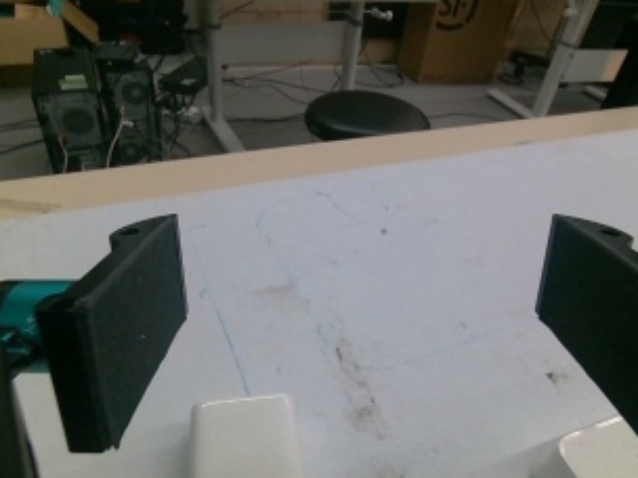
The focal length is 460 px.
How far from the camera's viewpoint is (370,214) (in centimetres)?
38.4

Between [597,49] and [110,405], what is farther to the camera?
[597,49]

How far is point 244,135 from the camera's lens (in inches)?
76.63

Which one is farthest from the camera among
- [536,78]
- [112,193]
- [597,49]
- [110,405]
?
[536,78]

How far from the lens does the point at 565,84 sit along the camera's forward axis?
2.578 meters

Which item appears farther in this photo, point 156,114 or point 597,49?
point 597,49

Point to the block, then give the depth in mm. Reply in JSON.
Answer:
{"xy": [248, 443], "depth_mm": 194}

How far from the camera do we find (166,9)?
254.6 centimetres

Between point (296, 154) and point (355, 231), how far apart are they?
0.155 m

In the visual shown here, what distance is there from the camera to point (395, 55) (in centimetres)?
284.5

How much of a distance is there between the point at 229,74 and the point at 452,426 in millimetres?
2494

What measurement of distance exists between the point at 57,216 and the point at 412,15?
2.729 m

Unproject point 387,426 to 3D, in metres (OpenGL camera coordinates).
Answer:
(0.036, -0.098, -0.237)

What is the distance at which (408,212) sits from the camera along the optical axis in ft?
1.283

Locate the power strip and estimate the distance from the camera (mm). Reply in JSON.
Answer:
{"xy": [613, 462], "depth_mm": 201}

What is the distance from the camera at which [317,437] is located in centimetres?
22.9

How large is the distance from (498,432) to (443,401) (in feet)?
0.102

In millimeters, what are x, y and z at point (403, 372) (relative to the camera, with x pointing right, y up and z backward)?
(49, -77, -264)

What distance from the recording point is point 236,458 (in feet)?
0.621
